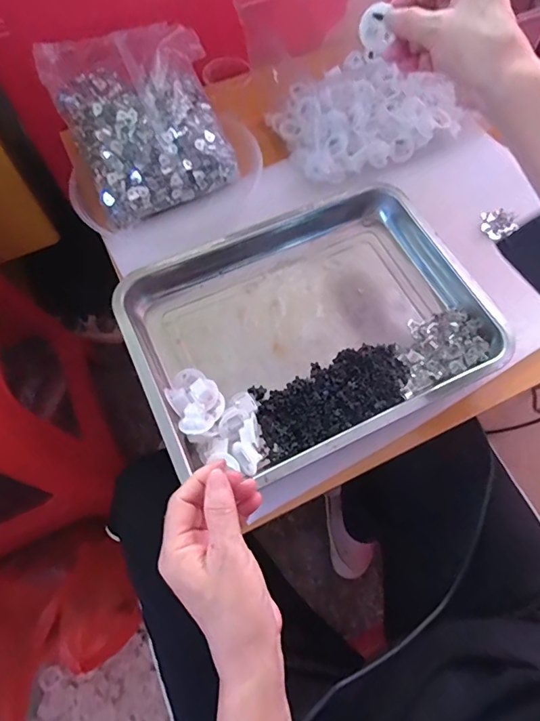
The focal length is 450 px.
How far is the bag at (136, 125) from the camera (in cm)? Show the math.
Edges: (108, 34), (177, 206)
Physical size ≈ 23.9 cm
Size in the image = sqrt((177 - 108)^2 + (206 - 34)^2) = 185 px
Distance = focal length * physical size / size in the image = 450 * 23.9 / 185 = 58.1 cm
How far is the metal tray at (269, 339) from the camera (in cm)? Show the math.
Edges: (150, 407), (451, 255)
Physical size ≈ 37.0 cm
Size in the image = sqrt((451 - 150)^2 + (407 - 255)^2) = 337 px
Distance = focal length * physical size / size in the image = 450 * 37.0 / 337 = 49.4 cm
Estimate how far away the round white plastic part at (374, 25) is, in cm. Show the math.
Edges: (372, 4), (378, 56)
Physical size ≈ 4.8 cm
Size in the image = sqrt((378 - 372)^2 + (56 - 4)^2) = 52 px
Distance = focal length * physical size / size in the image = 450 * 4.8 / 52 = 41.5 cm
